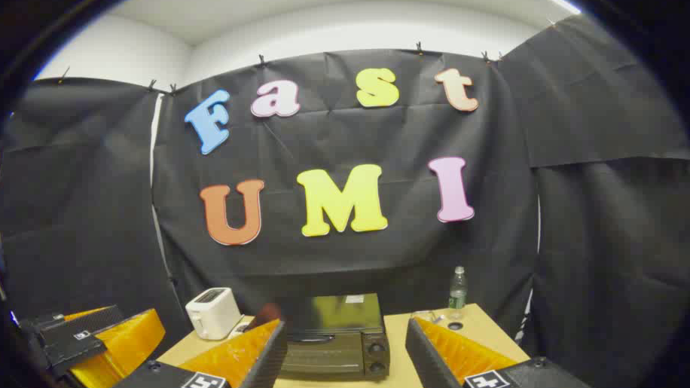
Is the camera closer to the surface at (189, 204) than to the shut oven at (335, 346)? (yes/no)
no
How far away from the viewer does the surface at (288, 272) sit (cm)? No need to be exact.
Estimated at 93 centimeters.
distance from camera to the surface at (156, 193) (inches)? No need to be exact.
Its depth is about 32 inches.
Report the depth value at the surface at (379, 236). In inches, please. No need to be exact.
Looks like 37 inches.
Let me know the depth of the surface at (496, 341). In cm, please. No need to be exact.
Around 48 centimeters.
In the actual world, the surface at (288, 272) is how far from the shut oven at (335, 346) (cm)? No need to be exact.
The distance is about 55 centimeters.
